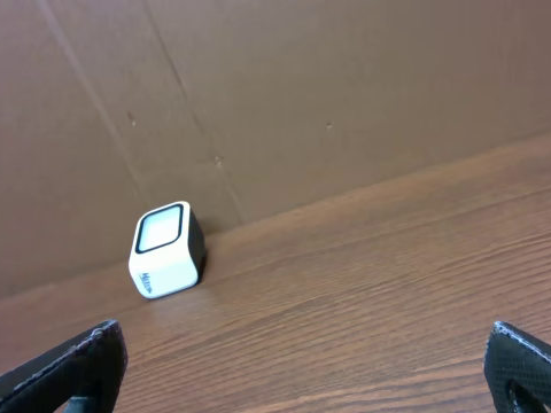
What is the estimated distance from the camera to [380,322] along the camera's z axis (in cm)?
34.4

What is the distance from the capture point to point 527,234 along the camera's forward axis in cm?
37.4

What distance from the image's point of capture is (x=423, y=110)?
0.578 metres

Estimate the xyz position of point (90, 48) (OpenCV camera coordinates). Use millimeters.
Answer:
(-279, -239, 581)

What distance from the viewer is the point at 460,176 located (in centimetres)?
54.2

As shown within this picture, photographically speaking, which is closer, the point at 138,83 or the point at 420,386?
the point at 420,386

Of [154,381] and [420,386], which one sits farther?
[154,381]

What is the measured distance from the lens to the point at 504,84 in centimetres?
55.2

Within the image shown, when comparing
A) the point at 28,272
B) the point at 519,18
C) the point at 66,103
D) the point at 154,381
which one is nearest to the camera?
the point at 154,381

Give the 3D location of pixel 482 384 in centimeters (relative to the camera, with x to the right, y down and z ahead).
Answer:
(14.9, 12.8, 25.5)

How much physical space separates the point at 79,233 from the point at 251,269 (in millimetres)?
390

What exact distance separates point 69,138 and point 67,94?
0.072 m

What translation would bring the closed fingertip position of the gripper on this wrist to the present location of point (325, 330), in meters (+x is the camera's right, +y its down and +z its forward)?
(0.043, 0.088, 0.269)

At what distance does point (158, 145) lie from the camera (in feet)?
2.091

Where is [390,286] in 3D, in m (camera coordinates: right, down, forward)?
(0.122, 0.084, 0.384)

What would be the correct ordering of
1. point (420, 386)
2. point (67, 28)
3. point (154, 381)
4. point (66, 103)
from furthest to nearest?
1. point (66, 103)
2. point (67, 28)
3. point (154, 381)
4. point (420, 386)

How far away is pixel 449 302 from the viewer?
1.097 ft

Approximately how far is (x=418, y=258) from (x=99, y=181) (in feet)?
1.798

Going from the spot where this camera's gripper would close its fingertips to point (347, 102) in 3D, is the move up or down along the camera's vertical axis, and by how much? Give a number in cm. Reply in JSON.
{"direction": "up", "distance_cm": 19.9}

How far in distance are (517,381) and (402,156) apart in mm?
570

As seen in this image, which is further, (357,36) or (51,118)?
(51,118)

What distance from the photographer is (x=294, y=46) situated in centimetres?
55.4

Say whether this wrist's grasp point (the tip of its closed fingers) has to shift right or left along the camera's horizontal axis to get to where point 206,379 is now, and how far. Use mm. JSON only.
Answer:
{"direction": "left", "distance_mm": 74}

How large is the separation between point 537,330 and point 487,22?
455mm

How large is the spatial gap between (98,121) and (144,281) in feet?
0.926

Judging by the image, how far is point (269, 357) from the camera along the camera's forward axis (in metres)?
0.360

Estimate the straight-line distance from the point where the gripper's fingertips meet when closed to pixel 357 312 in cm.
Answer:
29.3
